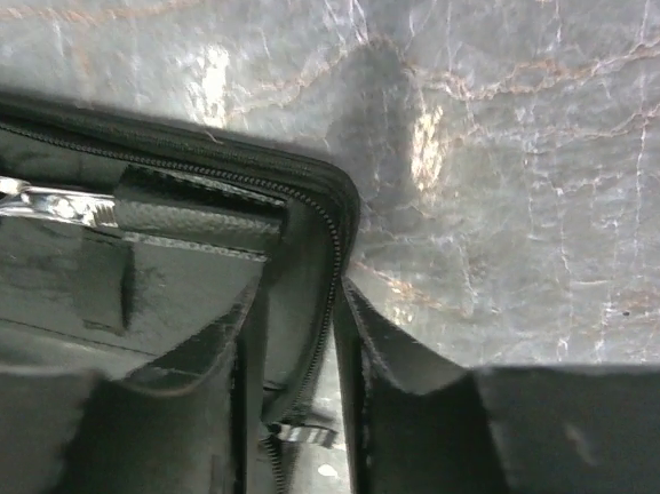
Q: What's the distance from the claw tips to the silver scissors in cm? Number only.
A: 9.5
